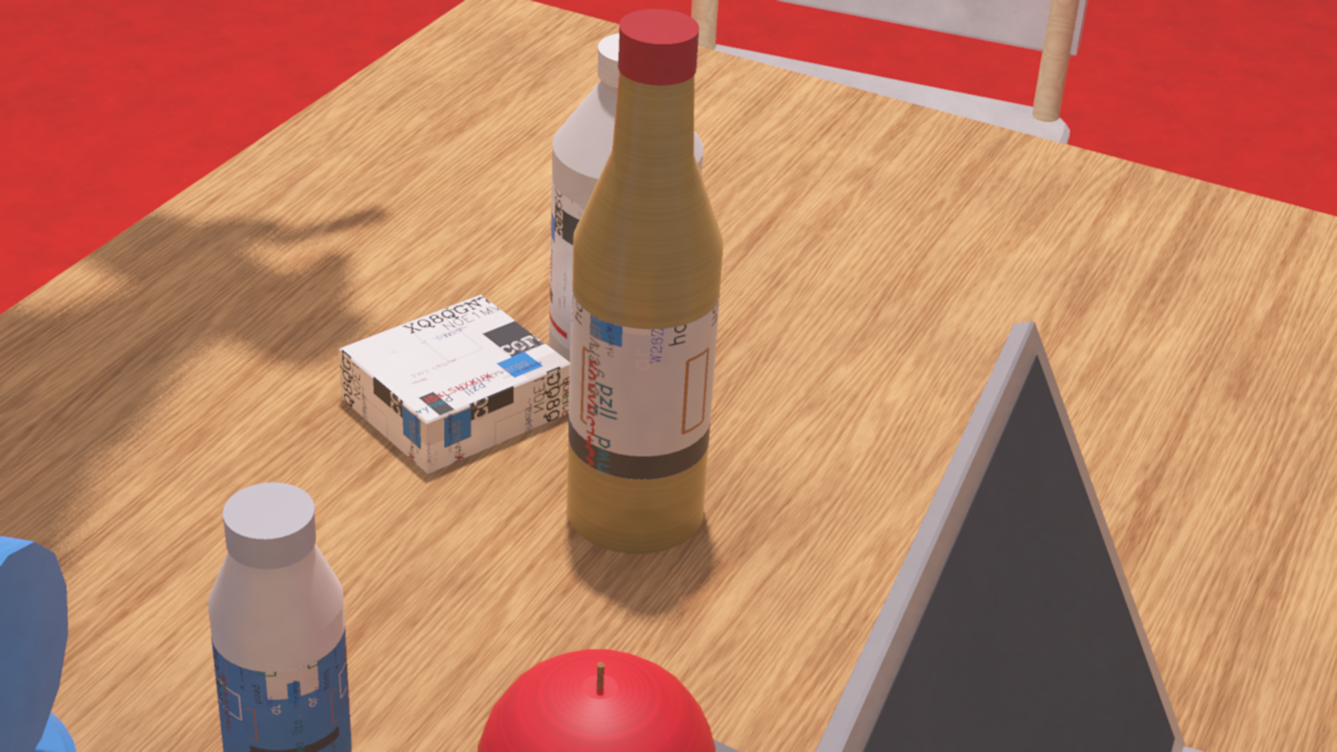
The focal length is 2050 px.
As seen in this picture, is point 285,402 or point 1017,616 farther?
point 285,402

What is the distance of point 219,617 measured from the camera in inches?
27.28

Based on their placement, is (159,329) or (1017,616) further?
(159,329)

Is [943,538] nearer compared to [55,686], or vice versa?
[943,538]

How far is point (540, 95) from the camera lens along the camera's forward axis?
121.3 cm

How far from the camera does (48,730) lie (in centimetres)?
72.4

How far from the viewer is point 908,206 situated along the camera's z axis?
44.35 inches

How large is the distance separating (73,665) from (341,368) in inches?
7.91

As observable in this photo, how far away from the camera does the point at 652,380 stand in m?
0.82

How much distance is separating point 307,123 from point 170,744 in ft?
1.61

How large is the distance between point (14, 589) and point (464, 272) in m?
0.43

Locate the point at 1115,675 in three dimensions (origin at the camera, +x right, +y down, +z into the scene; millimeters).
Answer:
(157, 105, 722)

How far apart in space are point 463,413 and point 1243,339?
0.40 metres

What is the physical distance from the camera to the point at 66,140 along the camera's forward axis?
293.8 centimetres

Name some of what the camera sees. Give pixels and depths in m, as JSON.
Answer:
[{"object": "bottle", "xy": [645, 307], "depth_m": 0.802}]

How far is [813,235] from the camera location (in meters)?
1.10

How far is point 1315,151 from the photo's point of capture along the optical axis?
3097 millimetres

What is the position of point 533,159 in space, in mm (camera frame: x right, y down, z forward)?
(-76, -121, 1149)
